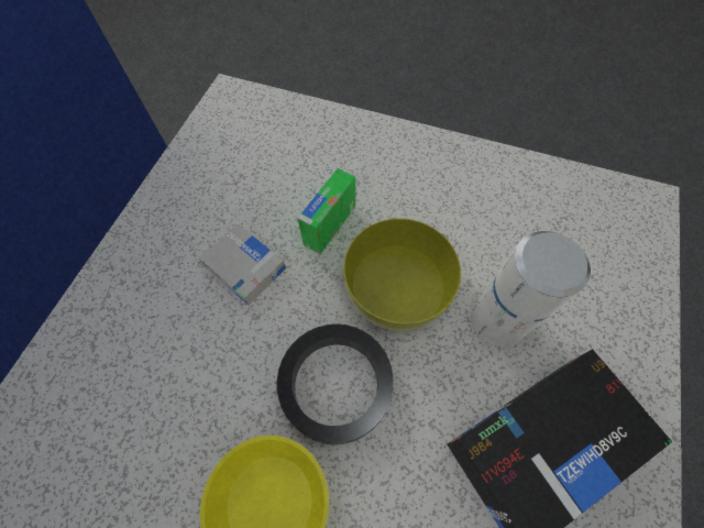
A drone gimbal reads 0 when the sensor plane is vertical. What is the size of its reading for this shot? about 63°
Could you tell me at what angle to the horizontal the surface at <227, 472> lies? about 60°
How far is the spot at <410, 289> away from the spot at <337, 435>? about 159 millimetres
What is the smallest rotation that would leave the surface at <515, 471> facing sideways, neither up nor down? about 90°
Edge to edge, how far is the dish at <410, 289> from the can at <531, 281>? about 22 millimetres
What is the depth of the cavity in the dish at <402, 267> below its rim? about 40 millimetres
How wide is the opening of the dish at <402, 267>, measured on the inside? about 108 millimetres
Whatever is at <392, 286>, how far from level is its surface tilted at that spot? about 0°
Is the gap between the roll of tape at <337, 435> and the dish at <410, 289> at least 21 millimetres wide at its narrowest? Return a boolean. false
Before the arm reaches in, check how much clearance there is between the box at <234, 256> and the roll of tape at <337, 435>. about 68 millimetres
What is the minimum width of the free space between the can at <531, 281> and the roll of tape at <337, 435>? about 92 millimetres
